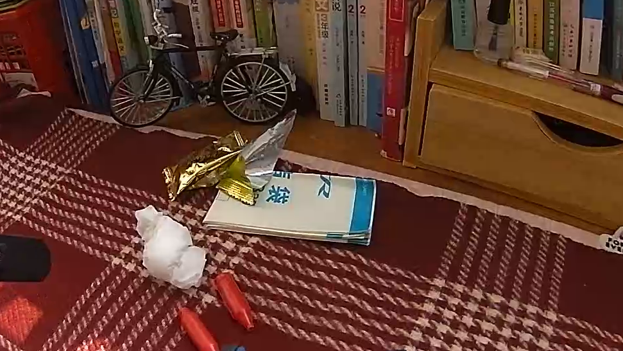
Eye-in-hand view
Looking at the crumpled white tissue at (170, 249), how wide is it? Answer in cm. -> Around 3.9 cm, I'd say.
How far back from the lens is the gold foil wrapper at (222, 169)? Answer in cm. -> That's 35.9 cm.
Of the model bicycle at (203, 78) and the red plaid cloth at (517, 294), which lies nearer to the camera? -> The red plaid cloth is closer to the camera.
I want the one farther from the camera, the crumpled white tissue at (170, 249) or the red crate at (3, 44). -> The red crate is more distant.
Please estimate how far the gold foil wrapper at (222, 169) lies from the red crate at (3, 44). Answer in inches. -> Somewhere around 13.5 in.
